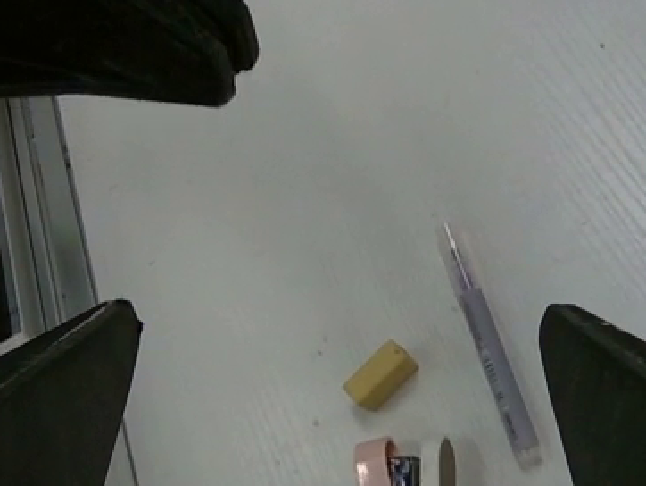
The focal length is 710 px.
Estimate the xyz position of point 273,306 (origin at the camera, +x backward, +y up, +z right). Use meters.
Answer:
(-0.385, -0.034, -0.027)

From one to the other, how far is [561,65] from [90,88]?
12.04 inches

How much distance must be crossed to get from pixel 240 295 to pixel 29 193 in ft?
0.613

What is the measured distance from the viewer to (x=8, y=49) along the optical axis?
11.6 cm

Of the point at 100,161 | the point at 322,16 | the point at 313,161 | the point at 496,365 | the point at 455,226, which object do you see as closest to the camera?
the point at 496,365

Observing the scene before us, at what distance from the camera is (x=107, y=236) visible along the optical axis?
45.5 cm

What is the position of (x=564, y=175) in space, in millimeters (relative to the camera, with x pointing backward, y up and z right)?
(-344, 33, 119)

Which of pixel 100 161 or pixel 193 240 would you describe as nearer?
pixel 193 240

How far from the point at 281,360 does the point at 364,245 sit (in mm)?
74

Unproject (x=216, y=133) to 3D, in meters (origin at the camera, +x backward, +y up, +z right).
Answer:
(-0.449, 0.070, -0.068)

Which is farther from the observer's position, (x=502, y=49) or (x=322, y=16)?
(x=322, y=16)

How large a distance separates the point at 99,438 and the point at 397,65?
1.068 feet

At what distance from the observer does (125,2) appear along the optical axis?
10.2 cm

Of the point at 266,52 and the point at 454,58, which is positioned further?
the point at 266,52

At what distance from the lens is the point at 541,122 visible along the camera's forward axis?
36.0 centimetres

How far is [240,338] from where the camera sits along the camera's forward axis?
1.265 feet

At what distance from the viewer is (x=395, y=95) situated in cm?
40.3

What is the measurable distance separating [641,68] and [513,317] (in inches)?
5.66

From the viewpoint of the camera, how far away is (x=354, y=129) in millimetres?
406

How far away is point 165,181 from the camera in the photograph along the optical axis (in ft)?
1.484

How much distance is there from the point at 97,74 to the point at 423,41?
1.056 ft

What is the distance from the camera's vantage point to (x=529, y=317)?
32.6 cm

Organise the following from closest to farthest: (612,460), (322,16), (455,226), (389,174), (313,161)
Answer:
(612,460) → (455,226) → (389,174) → (313,161) → (322,16)
